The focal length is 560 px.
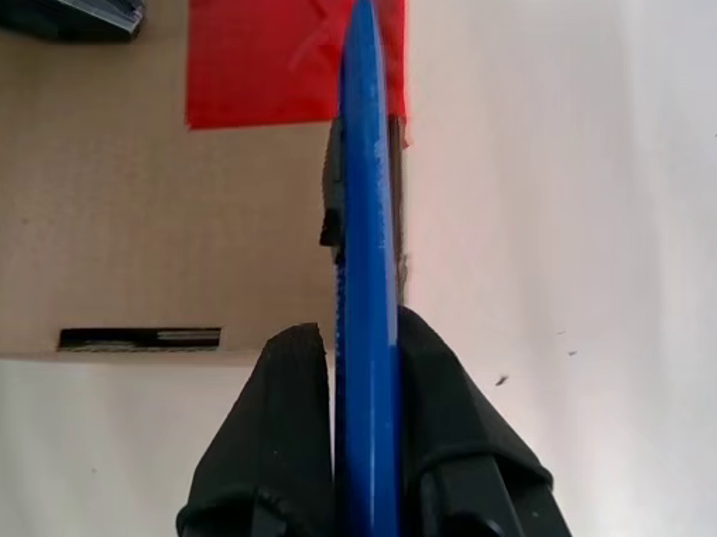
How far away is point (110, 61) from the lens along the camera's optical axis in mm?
125

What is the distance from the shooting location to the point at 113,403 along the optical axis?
18.3cm

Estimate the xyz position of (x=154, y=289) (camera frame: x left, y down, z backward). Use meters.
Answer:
(0.044, 0.004, -0.117)

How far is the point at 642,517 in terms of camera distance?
0.17 metres

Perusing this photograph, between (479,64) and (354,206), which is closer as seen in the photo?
(354,206)

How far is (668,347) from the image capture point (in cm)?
18.1

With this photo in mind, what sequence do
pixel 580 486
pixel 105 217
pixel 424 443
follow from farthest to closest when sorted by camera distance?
pixel 580 486 → pixel 105 217 → pixel 424 443

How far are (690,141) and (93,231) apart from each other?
18.7 centimetres

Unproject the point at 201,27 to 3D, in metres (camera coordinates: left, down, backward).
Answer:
(0.037, -0.056, -0.129)

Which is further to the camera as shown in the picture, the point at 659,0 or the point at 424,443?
the point at 659,0

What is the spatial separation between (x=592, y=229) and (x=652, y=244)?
0.02 metres

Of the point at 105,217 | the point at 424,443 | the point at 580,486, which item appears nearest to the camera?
the point at 424,443

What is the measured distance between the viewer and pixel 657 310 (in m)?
0.18

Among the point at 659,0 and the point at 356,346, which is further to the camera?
the point at 659,0

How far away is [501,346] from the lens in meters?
0.18

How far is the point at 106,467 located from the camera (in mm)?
181

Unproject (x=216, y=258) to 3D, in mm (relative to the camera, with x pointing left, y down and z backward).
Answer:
(31, -2, -118)

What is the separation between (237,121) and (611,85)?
0.14m

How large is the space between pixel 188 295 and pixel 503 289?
0.11 meters

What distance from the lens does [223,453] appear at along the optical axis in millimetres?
63

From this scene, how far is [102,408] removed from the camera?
7.23 inches

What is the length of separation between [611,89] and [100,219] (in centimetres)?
17.0

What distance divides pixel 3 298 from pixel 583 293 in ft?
0.55
